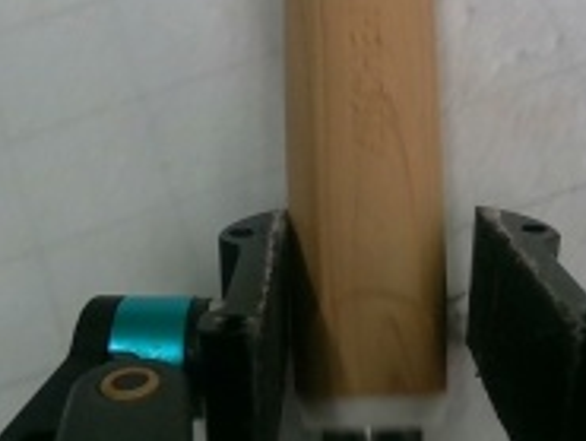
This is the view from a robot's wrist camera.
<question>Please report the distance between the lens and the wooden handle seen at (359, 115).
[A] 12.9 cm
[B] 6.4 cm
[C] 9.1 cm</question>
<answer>C</answer>
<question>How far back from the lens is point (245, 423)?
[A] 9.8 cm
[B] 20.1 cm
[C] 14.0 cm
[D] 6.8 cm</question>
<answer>D</answer>
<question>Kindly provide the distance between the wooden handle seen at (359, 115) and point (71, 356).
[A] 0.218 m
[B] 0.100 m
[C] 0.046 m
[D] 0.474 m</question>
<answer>C</answer>
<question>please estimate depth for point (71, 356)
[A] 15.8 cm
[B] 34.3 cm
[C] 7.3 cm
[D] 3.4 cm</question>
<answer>C</answer>
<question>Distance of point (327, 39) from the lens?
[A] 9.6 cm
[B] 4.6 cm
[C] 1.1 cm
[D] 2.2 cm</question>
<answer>A</answer>
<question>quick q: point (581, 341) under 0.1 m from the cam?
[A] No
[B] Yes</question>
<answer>B</answer>
